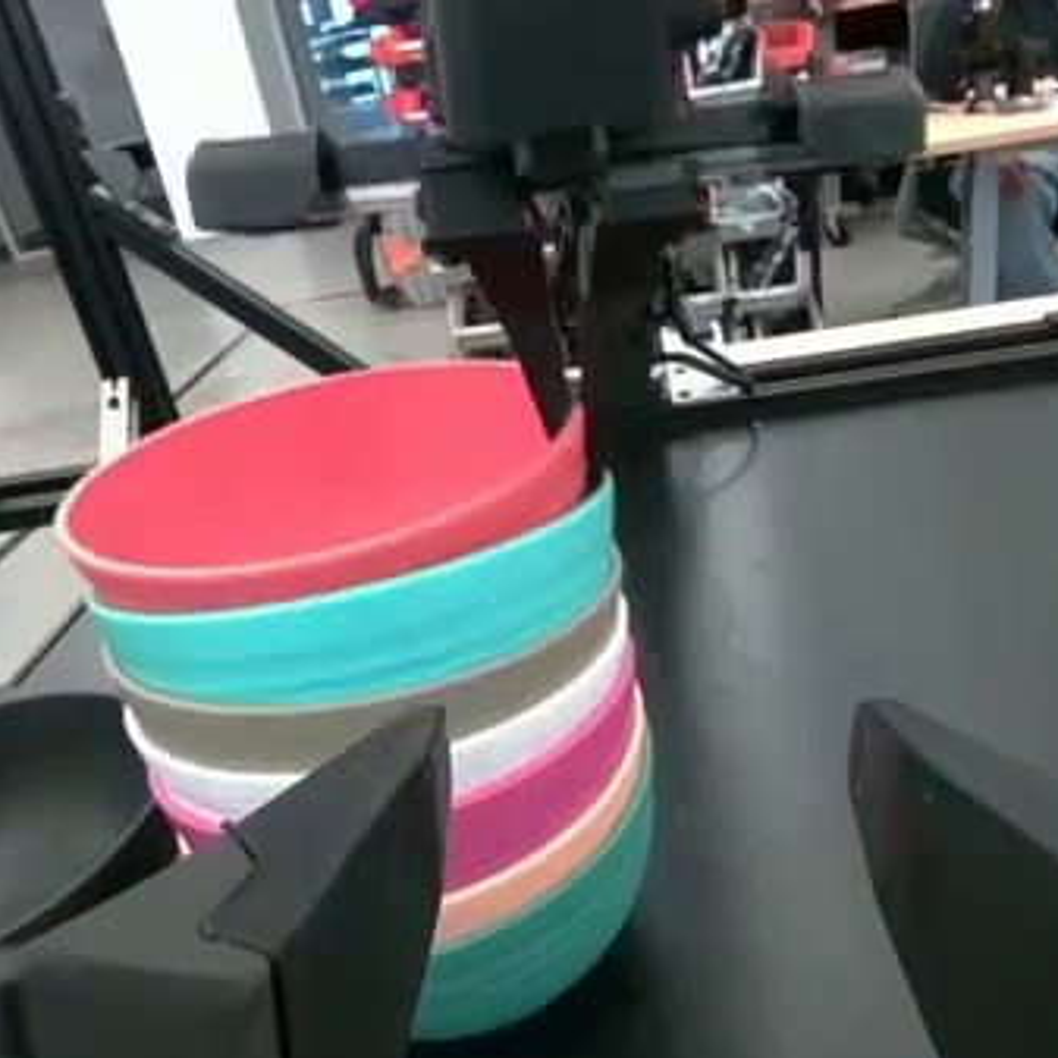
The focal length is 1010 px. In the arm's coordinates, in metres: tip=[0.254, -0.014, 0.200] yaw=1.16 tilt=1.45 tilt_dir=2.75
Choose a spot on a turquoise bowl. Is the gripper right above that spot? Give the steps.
Turquoise bowl: pixel (365, 642)
Spot straight below the gripper: below the picture
Offset right in the picture ≈ -0.062 m
Offset up in the picture ≈ 0.104 m
Picture right, in the arm's axes = (cos(yaw), sin(yaw)) = (cos(1.16), sin(1.16)) = (0.399, 0.917)
Picture up, in the arm's axes = (-sin(yaw), cos(yaw)) = (-0.917, 0.399)
Move = offset right * picture right + offset up * picture up = -0.062 * (0.399, 0.917) + 0.104 * (-0.917, 0.399) = (-0.120, -0.015) m
Target = tip + move = (0.254, -0.014) + (-0.120, -0.015) = (0.134, -0.029) m
Length of the move = sqrt((-0.120)^2 + (-0.015)^2) = 0.121 m
Lined up (within 0.02 m)? 0.121 >= 0.02, so no
